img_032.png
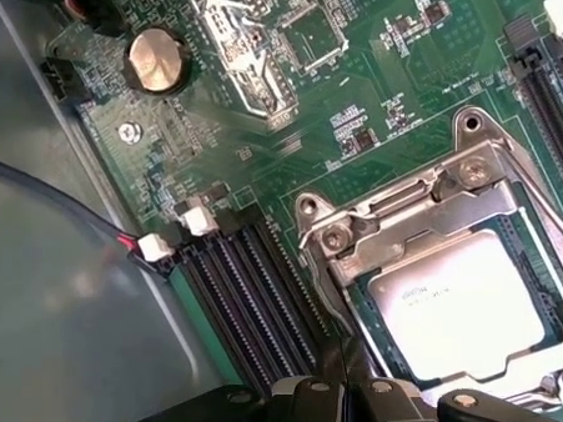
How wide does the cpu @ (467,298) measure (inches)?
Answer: 1.7 inches.
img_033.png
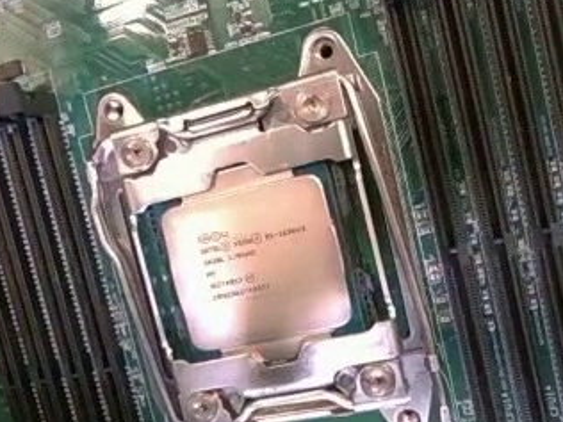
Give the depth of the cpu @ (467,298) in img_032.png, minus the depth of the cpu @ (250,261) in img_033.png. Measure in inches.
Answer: -1.1 inches.
